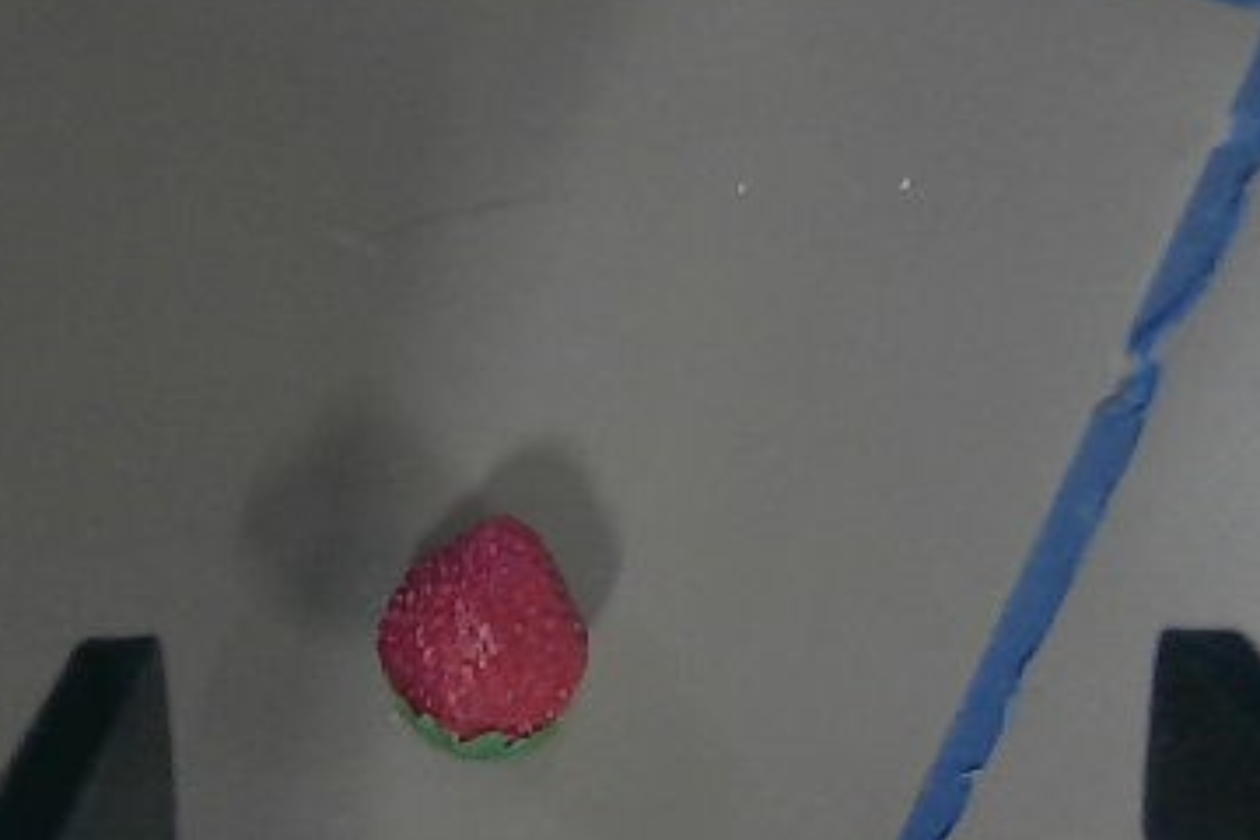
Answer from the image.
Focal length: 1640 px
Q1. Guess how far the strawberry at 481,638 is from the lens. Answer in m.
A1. 0.249 meters

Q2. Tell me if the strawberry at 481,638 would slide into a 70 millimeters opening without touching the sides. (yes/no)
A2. yes

